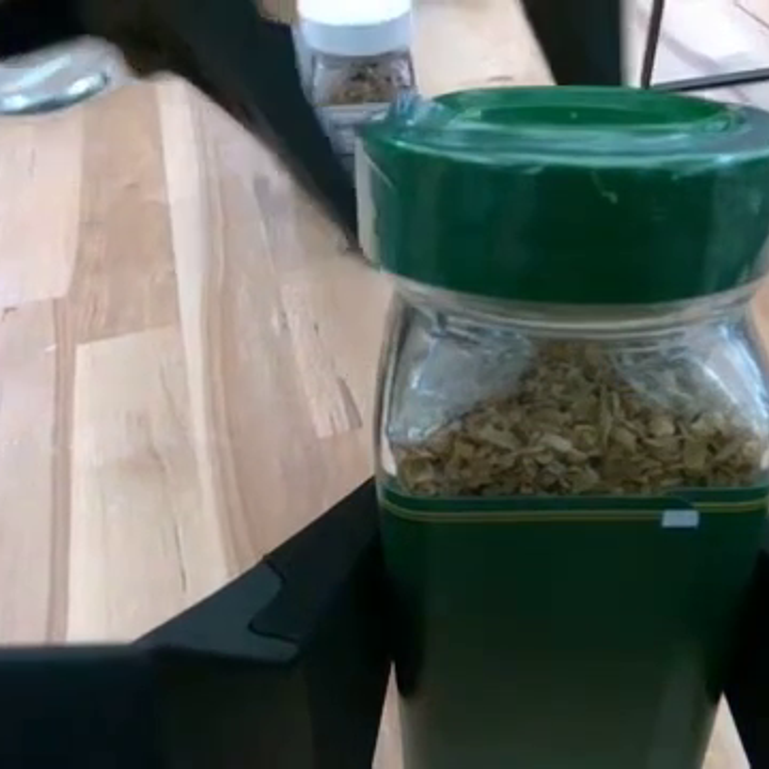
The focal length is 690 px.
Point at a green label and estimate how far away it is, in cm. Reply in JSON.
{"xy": [571, 597], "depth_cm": 7.2}
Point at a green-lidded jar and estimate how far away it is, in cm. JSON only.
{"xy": [575, 206], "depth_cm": 5.6}
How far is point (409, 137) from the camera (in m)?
0.060
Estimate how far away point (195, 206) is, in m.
0.360
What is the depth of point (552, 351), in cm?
6.5
